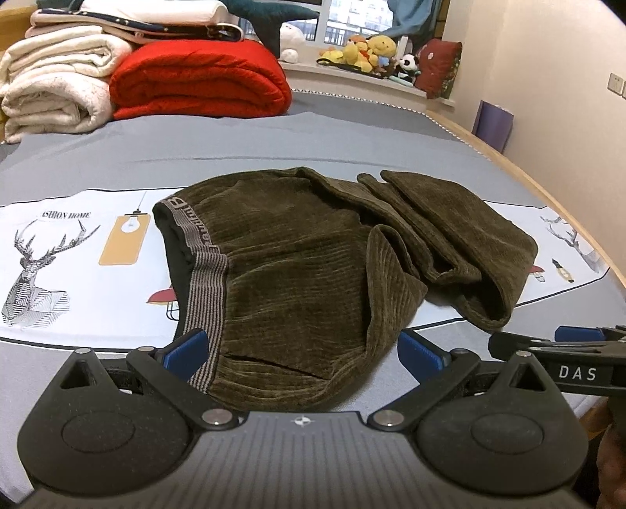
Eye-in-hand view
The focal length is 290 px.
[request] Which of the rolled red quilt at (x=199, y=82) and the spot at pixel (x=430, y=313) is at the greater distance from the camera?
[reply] The rolled red quilt at (x=199, y=82).
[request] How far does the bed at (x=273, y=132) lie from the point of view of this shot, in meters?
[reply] 0.717 meters.
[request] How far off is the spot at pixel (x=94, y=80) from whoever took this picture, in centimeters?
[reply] 58.9 centimeters.
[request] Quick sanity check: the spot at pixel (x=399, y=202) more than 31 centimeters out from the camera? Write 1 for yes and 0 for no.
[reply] 1
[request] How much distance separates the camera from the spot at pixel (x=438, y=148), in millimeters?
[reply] 902 millimeters.
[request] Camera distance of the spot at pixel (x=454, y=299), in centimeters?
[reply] 35.1 centimeters.
